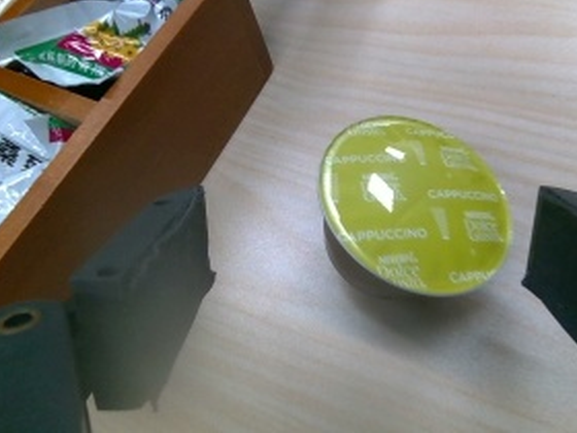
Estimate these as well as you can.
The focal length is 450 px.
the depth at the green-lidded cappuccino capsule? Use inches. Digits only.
4.3

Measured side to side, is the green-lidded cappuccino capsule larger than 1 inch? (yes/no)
Yes

